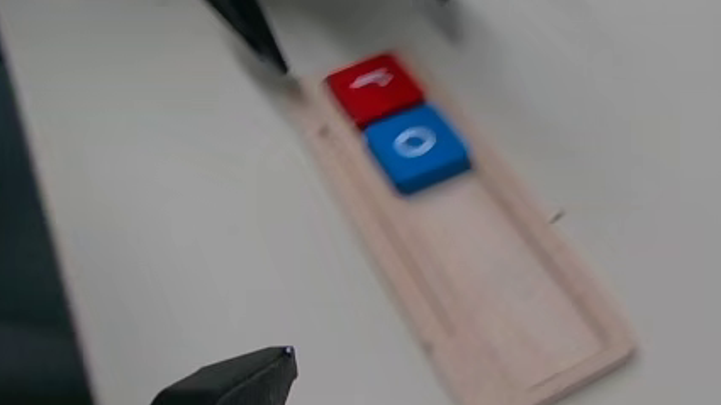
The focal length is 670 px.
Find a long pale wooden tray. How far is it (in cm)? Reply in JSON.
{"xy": [514, 321], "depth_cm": 22.0}
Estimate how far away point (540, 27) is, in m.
0.29
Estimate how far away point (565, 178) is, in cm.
25.3
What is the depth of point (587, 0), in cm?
30.5
